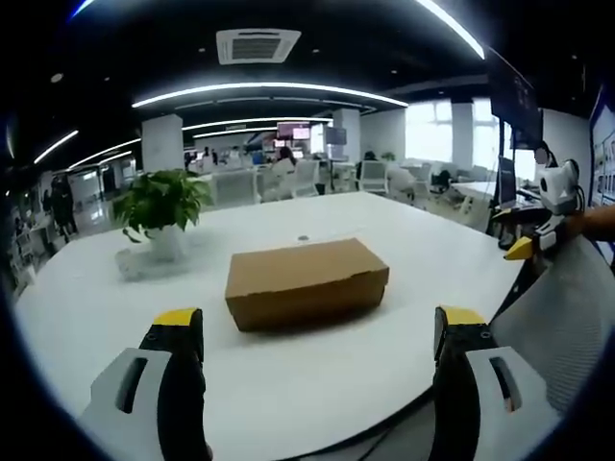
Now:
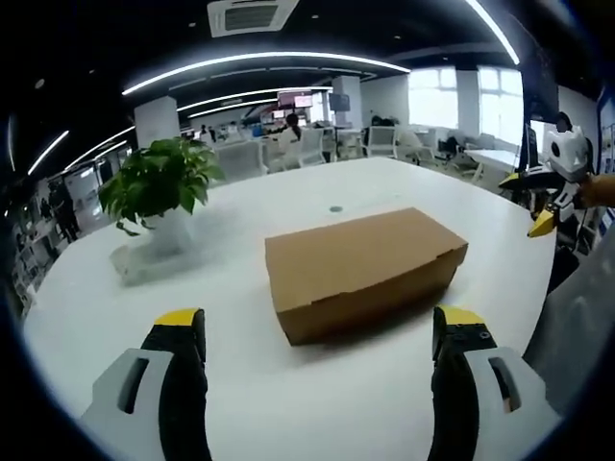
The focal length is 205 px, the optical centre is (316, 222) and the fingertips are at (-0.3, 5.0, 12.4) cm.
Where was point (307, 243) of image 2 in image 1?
[261, 259]
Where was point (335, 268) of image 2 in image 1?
[273, 276]
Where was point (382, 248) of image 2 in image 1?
[313, 266]
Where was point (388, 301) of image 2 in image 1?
[314, 305]
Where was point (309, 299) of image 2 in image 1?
[246, 292]
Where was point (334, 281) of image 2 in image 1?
[269, 284]
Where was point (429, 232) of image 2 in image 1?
[357, 258]
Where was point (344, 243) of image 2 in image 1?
[287, 261]
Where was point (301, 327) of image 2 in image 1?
[245, 315]
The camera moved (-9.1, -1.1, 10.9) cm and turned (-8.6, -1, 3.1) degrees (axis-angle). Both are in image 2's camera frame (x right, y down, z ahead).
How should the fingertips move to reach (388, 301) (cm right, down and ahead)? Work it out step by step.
Same point in image 1: (314, 305)
Lens distortion: too large to triangulate
Depth by eye ≈ 25.0 cm
Right of the camera ≈ 9.8 cm
Down from the camera ≈ 10.7 cm
Offset = (right, down, depth) − fingertips = (9.8, 10.7, 25.0) − (-0.3, 5.0, 12.4) = (10.1, 5.7, 12.6) cm
Would closing now pinch that exact spot? no
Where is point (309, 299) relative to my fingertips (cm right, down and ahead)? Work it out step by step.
Same point in image 1: (246, 292)
Lens distortion: too large to triangulate
Depth by eye ≈ 21.2 cm
Right of the camera ≈ -0.8 cm
Down from the camera ≈ 8.4 cm
Offset = (right, down, depth) − fingertips = (-0.8, 8.4, 21.2) − (-0.3, 5.0, 12.4) = (-0.5, 3.4, 8.8) cm
Would closing now pinch that exact spot? no
